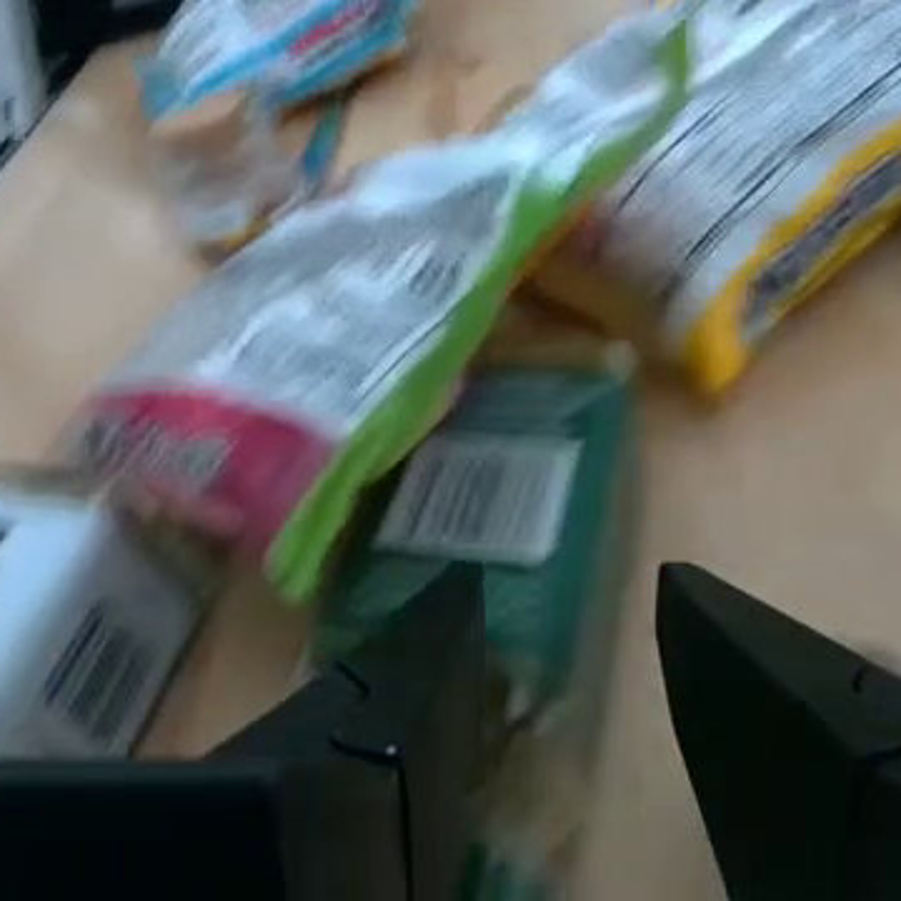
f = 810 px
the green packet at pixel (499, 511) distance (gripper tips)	2.5 centimetres.
